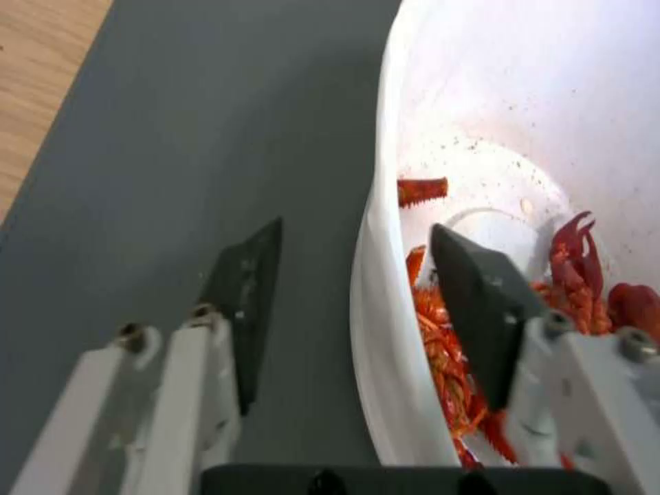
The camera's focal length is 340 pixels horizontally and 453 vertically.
Question: depth check: the point at (545, 196) vs the point at (476, 40), which is farther
Answer: point at (545, 196)

Question: how far is the point at (478, 152) from the point at (476, 40) in real life
(Unit: metres) Round it.
Answer: 0.05

Question: Am I right that the point at (97, 259) is closer to the camera than the point at (254, 66), or not? True or false?
Answer: True.

Question: the point at (56, 269) further than 0.2 m from cam
True or false?
Answer: False.

